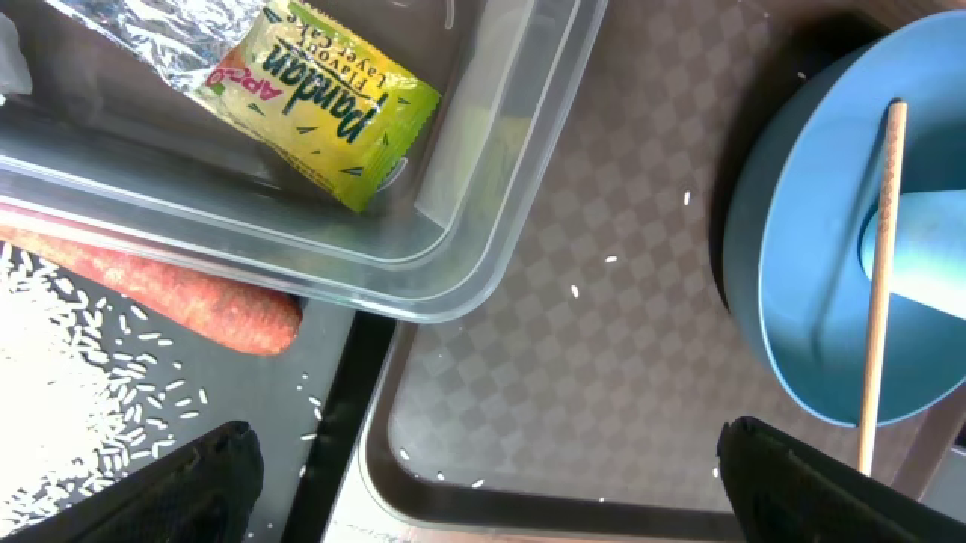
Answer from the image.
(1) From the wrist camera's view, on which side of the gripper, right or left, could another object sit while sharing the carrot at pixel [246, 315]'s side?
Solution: left
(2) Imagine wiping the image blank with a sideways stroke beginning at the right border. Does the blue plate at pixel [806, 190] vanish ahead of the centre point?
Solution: yes
